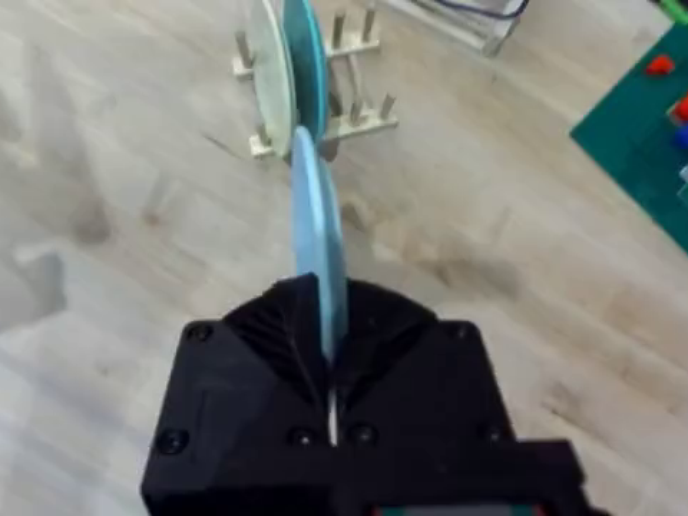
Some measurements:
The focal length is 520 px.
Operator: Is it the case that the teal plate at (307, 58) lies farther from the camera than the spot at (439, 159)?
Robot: No
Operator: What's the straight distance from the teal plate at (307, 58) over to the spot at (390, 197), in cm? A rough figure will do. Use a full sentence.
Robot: Measured in 3D, the distance from the teal plate at (307, 58) to the spot at (390, 197) is 15 cm.
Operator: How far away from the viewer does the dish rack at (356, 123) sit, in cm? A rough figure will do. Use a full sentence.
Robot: The depth of the dish rack at (356, 123) is 44 cm.
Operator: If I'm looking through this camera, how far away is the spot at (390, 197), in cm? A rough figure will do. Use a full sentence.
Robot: The camera sees the spot at (390, 197) at a depth of 46 cm.
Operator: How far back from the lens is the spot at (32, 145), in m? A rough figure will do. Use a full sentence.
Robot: From the lens, the spot at (32, 145) is about 0.43 m away.
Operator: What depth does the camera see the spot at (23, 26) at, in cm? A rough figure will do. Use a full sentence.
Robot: From where the picture was taken, the spot at (23, 26) is about 43 cm away.
